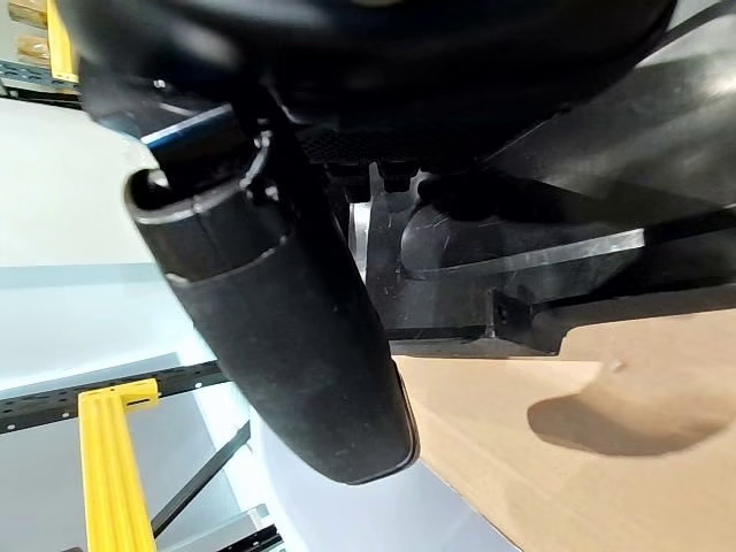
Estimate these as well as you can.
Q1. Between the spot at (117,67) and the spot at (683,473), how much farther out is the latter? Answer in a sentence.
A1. How much farther the spot at (683,473) is than the spot at (117,67) from the camera: 80 mm.

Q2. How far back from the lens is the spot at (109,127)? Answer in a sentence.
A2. In this image, the depth of the spot at (109,127) is roughly 54 mm.

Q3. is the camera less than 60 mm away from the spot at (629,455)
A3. No

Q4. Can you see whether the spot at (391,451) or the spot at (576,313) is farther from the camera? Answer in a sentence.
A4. Between the spot at (391,451) and the spot at (576,313), the object deeper in the scene is the spot at (576,313).

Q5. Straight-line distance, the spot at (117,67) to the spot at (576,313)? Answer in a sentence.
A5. From the spot at (117,67) to the spot at (576,313) it is 157 mm.

